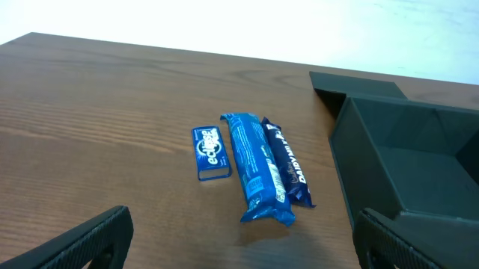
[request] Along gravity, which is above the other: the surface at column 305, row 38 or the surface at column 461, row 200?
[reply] The surface at column 305, row 38.
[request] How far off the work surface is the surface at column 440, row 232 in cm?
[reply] ~7.0 cm.
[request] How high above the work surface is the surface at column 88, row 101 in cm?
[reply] ~0.0 cm.
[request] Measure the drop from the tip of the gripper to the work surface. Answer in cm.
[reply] ~15.1 cm.
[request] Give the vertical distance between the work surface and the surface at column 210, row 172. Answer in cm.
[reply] ~1.6 cm.
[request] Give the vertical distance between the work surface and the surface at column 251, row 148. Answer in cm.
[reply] ~4.1 cm.
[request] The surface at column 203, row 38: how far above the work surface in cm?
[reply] ~2.8 cm.
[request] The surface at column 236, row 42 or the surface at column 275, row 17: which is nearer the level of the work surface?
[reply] The surface at column 236, row 42.
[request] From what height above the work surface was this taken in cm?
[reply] ~23.8 cm.
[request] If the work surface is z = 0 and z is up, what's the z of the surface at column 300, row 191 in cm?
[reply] ~2.6 cm.
